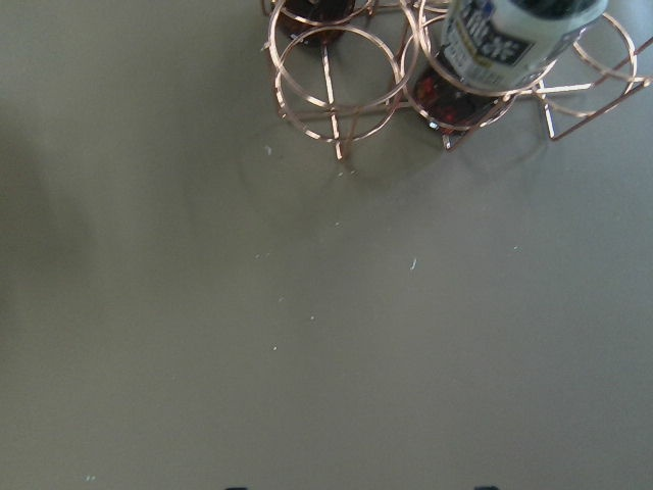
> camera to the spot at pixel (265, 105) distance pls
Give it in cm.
Its depth is about 39.3 cm.
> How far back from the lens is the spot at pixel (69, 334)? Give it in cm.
Around 35.7 cm.
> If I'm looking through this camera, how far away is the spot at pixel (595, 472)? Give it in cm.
37.0 cm or so.
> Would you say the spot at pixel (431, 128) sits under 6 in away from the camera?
no
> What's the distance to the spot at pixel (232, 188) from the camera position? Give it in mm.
The spot at pixel (232, 188) sits about 377 mm away.
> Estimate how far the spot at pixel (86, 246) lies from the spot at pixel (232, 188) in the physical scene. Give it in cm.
My estimate is 12.0 cm.
